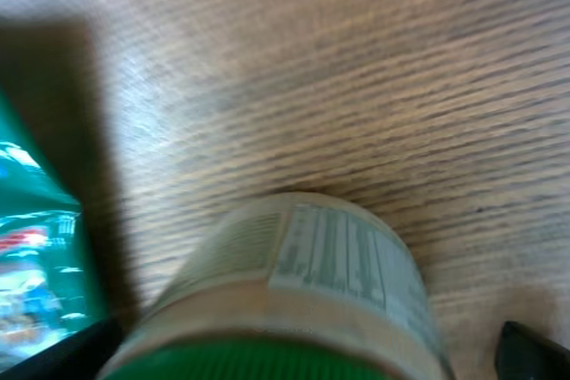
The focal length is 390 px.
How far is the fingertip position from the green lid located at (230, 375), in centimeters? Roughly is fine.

5 centimeters.

